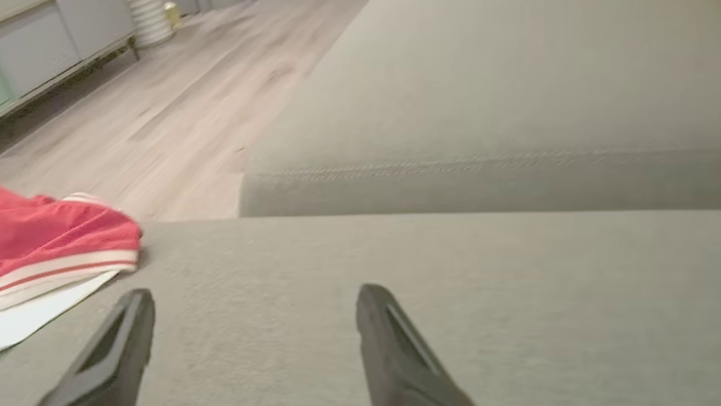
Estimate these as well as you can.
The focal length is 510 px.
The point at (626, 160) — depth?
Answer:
Maybe 483 millimeters.
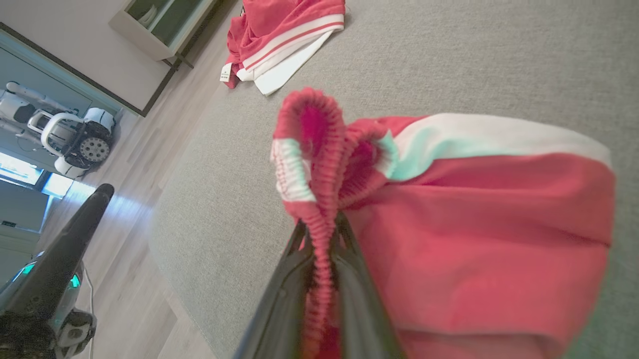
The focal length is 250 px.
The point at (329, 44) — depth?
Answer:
Maybe 296 millimeters.
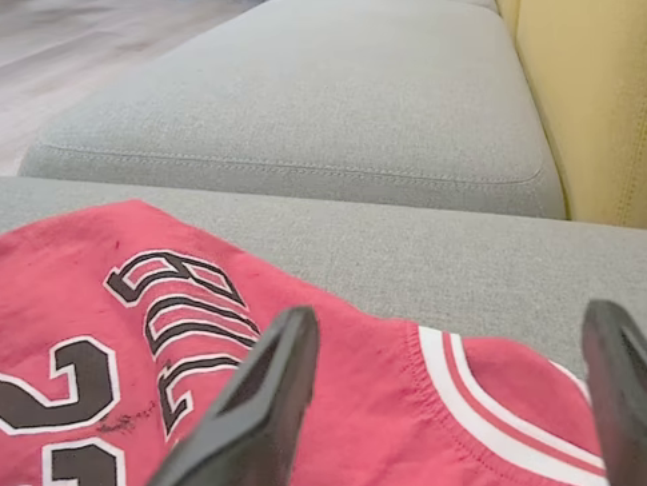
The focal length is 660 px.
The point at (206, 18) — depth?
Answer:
Maybe 3251 millimeters.
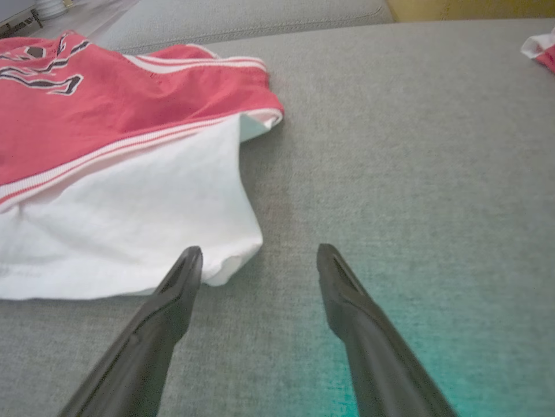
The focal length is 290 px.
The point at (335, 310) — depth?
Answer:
Maybe 83 millimeters.
